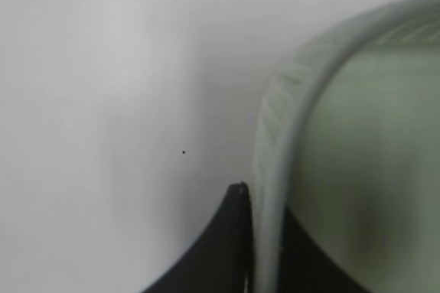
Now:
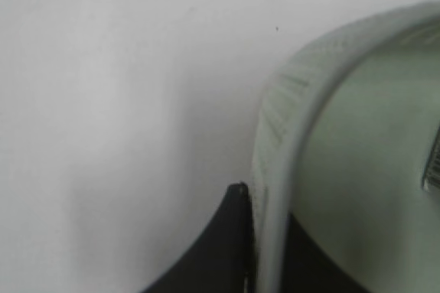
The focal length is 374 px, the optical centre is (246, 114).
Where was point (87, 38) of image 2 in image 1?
out of view
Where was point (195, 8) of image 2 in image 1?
out of view
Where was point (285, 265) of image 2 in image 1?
on the gripper
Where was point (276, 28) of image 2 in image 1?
out of view
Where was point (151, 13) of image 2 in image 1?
out of view
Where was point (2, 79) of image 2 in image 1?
out of view
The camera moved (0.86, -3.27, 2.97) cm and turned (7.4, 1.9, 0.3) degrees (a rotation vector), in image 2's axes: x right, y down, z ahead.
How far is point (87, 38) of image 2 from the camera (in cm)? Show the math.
In image 1: out of view, so can't triangulate
Depth by eye ≈ 17.1 cm
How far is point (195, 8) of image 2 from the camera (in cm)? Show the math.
In image 1: out of view, so can't triangulate
Depth by eye ≈ 17.6 cm
